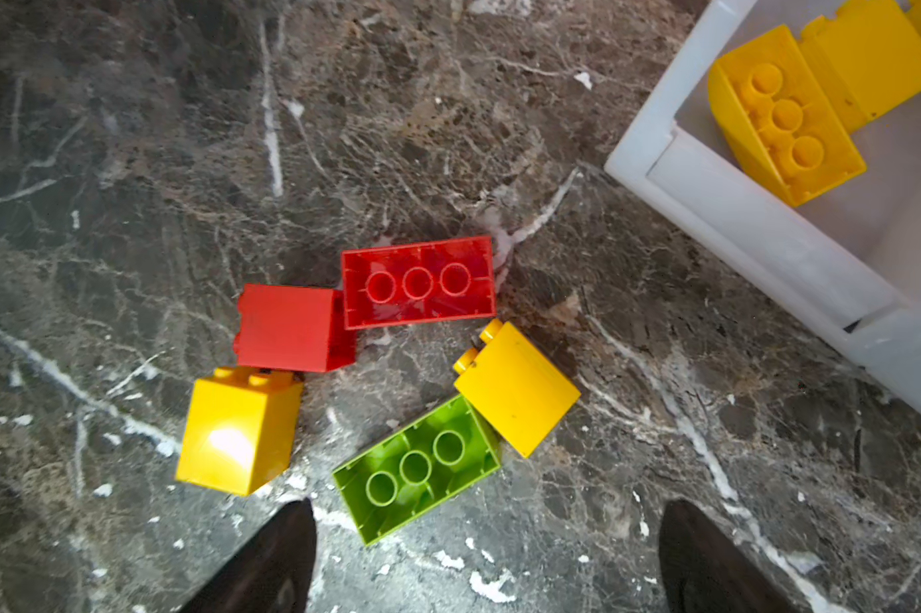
With the gripper as reference, the green brick seen at (437, 456) sits to the left.
Relative to the jaws, the side-to-side position of the square yellow brick seen at (243, 414) is 10cm to the left.
The approach depth from the fingertips to the square yellow brick seen at (243, 414) is about 7cm.
